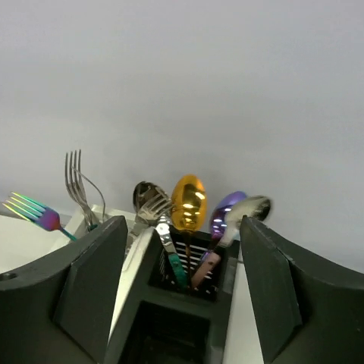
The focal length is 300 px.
- fingertips → the gold spoon at x=190, y=203: 19.4 centimeters
- sideways move to the black slotted caddy at x=177, y=327: Left 0.4 centimeters
- TCP advance needed to reach the black slotted caddy at x=177, y=327: 0.8 centimeters
